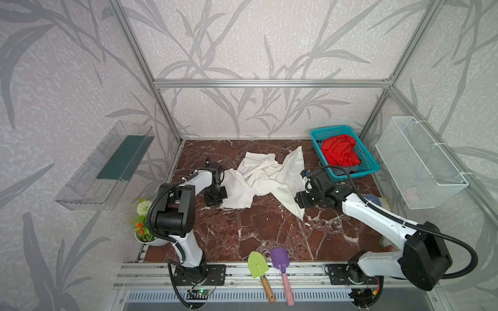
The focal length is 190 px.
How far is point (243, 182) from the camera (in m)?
0.986
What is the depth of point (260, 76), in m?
0.970
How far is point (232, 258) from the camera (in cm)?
79.4
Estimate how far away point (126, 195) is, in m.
0.811
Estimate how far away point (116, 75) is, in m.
0.757
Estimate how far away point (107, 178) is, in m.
0.653
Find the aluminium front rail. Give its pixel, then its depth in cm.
(127, 275), 76.3 cm
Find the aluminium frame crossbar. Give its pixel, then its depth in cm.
(371, 83), 97.4 cm
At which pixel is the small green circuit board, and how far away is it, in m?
(198, 294), 0.721 m
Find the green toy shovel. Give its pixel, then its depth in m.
(258, 267), 0.763 m
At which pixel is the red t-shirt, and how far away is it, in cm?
(338, 151), 103.1 cm
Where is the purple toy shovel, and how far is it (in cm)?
(280, 256), 79.0 cm
